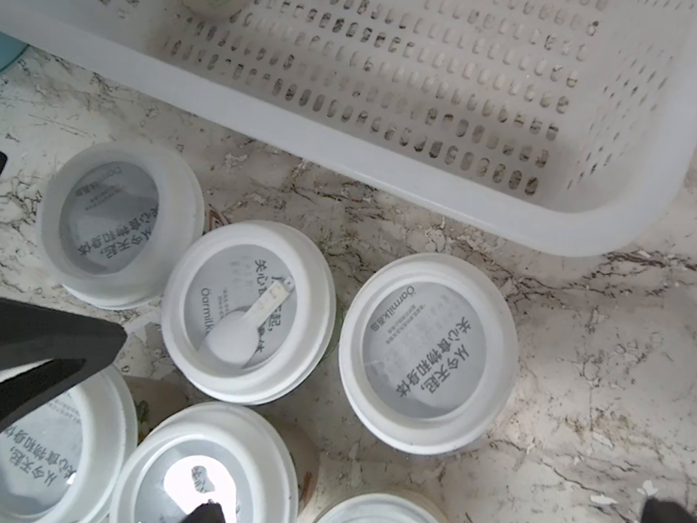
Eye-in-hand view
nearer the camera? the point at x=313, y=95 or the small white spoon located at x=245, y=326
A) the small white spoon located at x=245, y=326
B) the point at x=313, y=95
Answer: A)
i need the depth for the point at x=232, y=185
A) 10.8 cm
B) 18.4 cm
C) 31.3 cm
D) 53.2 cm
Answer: C)
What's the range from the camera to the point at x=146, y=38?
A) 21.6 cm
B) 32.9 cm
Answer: B)
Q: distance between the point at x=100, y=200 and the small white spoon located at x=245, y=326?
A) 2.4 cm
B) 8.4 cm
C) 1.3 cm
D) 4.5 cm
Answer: B)
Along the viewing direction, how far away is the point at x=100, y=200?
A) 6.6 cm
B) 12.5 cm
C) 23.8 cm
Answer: C)
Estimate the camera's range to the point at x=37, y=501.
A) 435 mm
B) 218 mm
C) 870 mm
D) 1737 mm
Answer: B)
